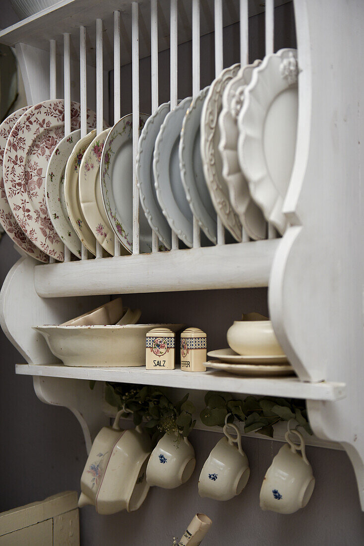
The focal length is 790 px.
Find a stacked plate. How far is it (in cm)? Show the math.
Location: (251, 350)
Endpoints: (210, 351), (284, 355)
Size in pixels = sqrt((284 - 210)^2 + (355 - 351)^2) = 74 px
Actual size ≈ 12.1 cm
Depth = focal length * actual size / size in pixels = 790 * 12.1 / 74 = 129.2 cm
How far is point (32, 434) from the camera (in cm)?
190.5
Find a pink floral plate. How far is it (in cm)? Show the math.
Location: (33, 169)
Endpoints: (30, 239), (42, 102)
Size in pixels = sqrt((42 - 30)^2 + (239 - 102)^2) = 138 px
Actual size ≈ 26.6 cm
Depth = focal length * actual size / size in pixels = 790 * 26.6 / 138 = 152.3 cm
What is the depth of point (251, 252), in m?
1.28
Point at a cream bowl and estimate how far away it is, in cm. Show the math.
Location: (99, 344)
Endpoints: (48, 345), (182, 326)
Size in pixels = sqrt((182 - 48)^2 + (345 - 326)^2) = 135 px
Actual size ≈ 25.0 cm
Depth = focal length * actual size / size in pixels = 790 * 25.0 / 135 = 146.3 cm
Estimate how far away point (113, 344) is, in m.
1.44
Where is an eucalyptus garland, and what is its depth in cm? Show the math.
Location: (211, 415)
Endpoints: (106, 400), (306, 416)
Size in pixels = sqrt((306 - 106)^2 + (416 - 400)^2) = 201 px
Actual size ≈ 38.3 cm
Depth = focal length * actual size / size in pixels = 790 * 38.3 / 201 = 150.5 cm
